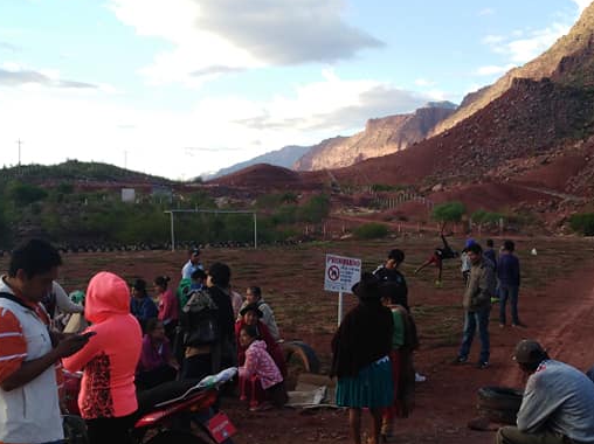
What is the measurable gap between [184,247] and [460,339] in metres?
28.4

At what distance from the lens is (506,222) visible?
5184 cm

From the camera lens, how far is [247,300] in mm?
9122

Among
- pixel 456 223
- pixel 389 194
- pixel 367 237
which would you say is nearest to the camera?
pixel 367 237

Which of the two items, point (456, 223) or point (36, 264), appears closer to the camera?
point (36, 264)

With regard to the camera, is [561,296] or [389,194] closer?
[561,296]

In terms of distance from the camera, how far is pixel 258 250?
35454 mm

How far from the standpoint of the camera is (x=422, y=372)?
10.7m

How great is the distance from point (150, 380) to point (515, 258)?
9.18m

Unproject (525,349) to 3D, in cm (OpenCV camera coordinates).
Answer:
(156, 87, 527)

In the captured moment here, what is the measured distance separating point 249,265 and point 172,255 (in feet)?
21.0

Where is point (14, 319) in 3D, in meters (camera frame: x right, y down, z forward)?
(-1.40, 0.49, 3.87)

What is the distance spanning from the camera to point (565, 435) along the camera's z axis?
5.05 meters

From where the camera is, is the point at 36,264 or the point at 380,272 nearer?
the point at 36,264

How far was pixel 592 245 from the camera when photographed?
3602 cm

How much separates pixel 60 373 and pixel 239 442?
1791 mm

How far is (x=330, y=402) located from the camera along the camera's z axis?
8.72 metres

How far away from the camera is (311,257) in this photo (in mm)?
31156

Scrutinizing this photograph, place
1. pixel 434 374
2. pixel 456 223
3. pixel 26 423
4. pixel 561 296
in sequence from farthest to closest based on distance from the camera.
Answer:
pixel 456 223
pixel 561 296
pixel 434 374
pixel 26 423

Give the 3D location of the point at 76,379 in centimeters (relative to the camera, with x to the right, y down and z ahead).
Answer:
(-196, 140, 686)

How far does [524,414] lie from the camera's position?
17.0ft

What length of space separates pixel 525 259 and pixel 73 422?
85.0 ft

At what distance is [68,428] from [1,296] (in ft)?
6.70
